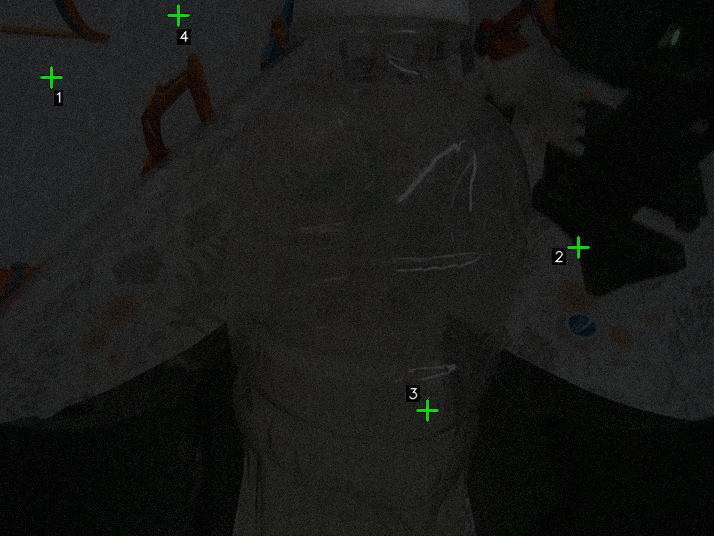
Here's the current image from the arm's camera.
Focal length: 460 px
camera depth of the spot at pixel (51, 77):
20.3in
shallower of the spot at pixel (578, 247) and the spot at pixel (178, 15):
The spot at pixel (578, 247)
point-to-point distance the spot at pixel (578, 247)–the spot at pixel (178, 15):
24.1in
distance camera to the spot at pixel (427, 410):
3.5in
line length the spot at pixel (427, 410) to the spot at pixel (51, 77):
24.1in
